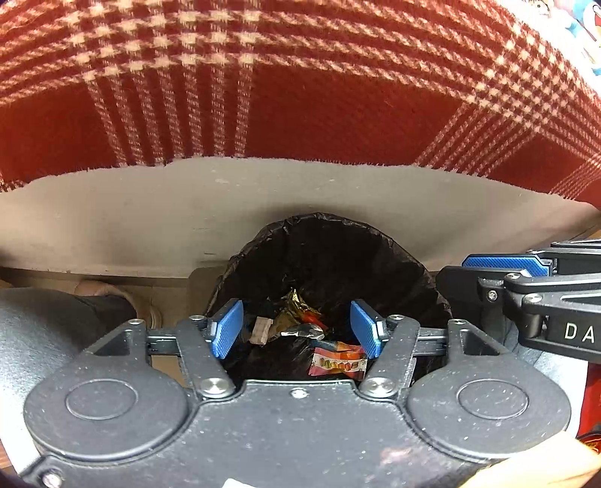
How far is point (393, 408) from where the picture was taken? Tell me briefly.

That's 5.1 cm.

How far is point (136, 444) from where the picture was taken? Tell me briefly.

That's 3.5 cm.

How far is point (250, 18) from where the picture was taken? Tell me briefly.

That's 8.6 cm.

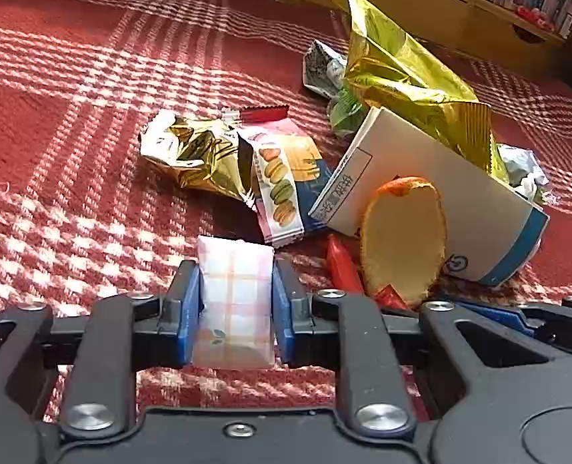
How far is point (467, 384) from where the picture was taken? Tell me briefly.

That's 7.2 cm.

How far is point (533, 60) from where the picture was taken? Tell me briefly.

That's 64.7 cm.

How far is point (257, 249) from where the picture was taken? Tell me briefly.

That's 15.1 cm.

